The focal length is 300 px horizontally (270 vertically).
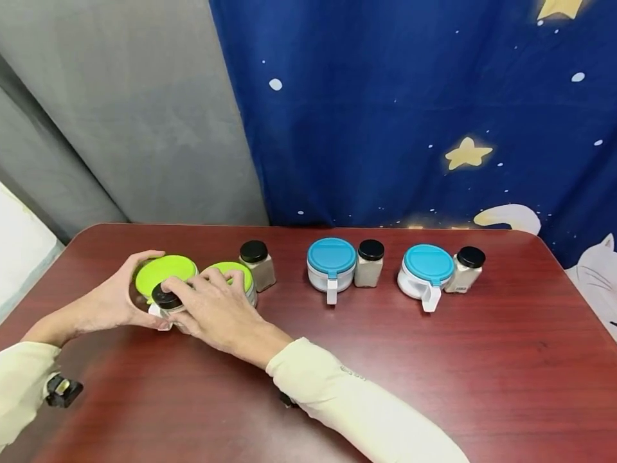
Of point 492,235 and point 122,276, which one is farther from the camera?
point 492,235

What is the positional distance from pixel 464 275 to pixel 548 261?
0.802ft

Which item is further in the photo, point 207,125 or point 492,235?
point 492,235

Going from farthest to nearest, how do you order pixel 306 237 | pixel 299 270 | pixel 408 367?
pixel 306 237, pixel 299 270, pixel 408 367

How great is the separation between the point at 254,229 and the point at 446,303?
0.425 metres

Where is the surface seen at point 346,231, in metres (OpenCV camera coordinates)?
(0.083, 0.000, 0.661)

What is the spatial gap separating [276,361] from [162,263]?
26.6 centimetres

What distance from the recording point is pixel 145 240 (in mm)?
663

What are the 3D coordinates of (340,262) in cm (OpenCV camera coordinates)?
(5.4, 5.8, 50.2)

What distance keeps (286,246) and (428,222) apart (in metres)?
0.319

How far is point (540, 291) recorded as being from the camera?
536mm

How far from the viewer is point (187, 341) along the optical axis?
1.579 feet

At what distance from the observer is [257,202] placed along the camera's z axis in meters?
0.618

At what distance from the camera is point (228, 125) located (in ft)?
1.625

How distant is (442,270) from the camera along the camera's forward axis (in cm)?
48.4

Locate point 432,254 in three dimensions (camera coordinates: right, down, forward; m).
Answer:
(0.213, 0.044, 0.504)

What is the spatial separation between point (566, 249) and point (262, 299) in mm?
639

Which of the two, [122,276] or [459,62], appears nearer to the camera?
[459,62]

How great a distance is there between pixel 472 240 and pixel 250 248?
1.551 feet

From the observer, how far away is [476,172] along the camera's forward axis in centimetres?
54.2

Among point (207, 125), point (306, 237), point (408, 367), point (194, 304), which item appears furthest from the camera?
point (306, 237)

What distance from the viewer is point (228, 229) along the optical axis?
68.5 centimetres

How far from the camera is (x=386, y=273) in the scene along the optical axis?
57.7 centimetres
